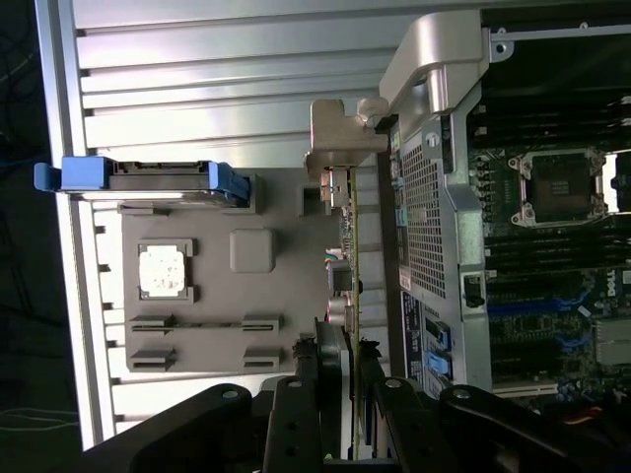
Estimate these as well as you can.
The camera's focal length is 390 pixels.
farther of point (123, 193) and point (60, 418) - point (60, 418)
